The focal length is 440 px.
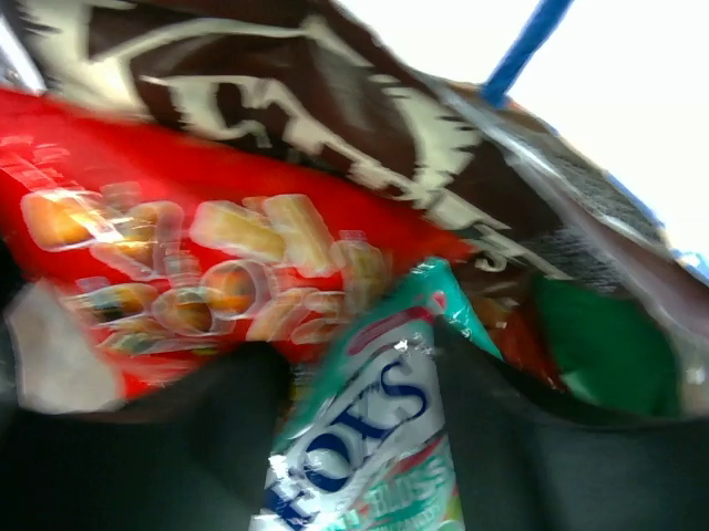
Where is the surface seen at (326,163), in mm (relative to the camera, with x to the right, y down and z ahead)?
(-9, -28, 110)

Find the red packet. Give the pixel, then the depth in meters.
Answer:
(167, 221), 0.098 meters

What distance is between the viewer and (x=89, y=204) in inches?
3.78

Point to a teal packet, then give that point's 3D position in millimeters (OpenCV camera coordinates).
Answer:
[366,443], at (1, 45, 114)

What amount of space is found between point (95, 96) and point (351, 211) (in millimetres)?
64

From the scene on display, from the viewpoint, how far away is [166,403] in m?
0.07

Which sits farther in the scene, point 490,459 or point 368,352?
point 368,352

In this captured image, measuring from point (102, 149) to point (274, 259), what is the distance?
4.5 cm

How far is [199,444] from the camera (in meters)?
0.06

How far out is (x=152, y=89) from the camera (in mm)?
96

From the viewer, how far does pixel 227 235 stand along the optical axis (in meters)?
0.10

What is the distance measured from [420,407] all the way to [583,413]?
53 mm

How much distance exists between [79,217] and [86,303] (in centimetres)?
2.2

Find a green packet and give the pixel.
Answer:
[604,343]

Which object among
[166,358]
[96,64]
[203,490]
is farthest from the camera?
[166,358]

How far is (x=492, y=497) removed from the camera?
0.07 m

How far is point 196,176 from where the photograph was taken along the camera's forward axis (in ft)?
0.33

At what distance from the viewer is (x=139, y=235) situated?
9.9 centimetres

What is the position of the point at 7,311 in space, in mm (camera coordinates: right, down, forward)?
(-104, 11, 125)

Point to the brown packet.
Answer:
(277, 77)

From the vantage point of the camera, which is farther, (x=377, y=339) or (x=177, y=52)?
(x=377, y=339)
